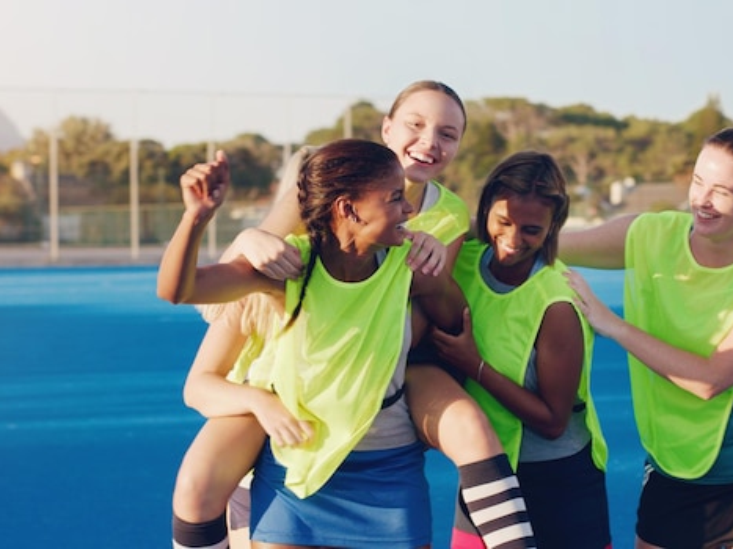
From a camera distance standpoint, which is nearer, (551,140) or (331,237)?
(331,237)

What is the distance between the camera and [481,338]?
2.76 meters

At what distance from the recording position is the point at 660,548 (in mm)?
2919

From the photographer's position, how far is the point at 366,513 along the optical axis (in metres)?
2.51

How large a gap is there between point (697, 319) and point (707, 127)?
196 feet

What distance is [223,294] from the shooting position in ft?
7.79

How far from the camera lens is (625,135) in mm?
62228

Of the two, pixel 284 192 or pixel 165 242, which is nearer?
pixel 284 192

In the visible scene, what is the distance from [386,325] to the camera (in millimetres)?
2483

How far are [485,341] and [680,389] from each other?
57 cm

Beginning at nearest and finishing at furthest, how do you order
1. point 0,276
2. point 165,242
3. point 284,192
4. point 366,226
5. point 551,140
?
1. point 366,226
2. point 284,192
3. point 0,276
4. point 165,242
5. point 551,140

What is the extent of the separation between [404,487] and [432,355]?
1.17ft

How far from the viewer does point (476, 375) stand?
267 centimetres

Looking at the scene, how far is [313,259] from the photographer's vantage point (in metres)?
2.52

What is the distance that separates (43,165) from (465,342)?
3679cm

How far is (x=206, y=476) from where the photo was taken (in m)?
2.47

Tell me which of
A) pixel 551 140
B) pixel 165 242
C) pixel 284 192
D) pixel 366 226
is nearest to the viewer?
pixel 366 226

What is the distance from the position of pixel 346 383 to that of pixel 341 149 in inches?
21.1

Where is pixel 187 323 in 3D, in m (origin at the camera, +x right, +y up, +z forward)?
(-2.22, -0.61, 13.51)

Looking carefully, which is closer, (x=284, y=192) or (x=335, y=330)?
(x=335, y=330)

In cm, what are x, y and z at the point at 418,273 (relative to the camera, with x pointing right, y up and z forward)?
(12, 0, 258)

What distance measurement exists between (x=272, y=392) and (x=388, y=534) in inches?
16.8

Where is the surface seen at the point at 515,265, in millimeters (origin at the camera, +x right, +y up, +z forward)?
(387, 22, 2789)
